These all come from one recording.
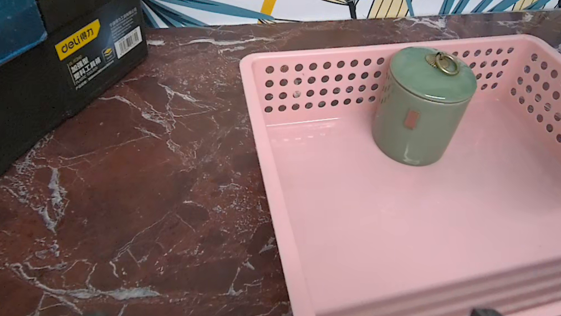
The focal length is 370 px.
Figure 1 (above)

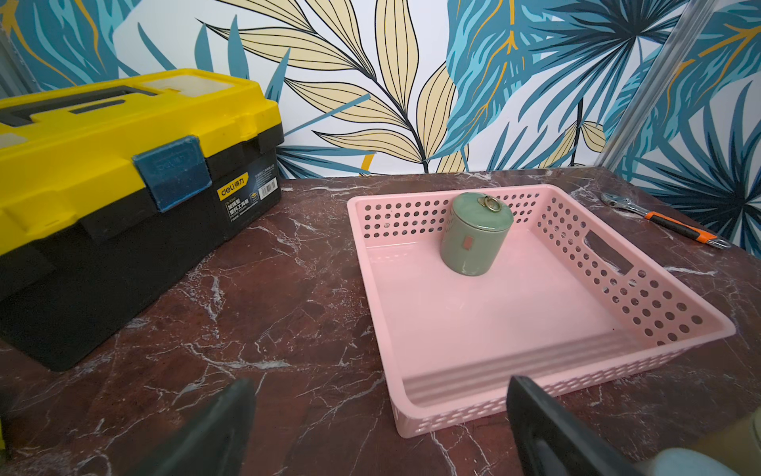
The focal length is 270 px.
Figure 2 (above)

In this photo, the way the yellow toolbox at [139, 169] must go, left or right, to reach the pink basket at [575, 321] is right.
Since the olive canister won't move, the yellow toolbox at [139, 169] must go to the right in the image to meet it.
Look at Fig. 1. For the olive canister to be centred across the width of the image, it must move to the left.
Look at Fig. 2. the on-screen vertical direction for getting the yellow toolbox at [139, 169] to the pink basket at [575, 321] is down
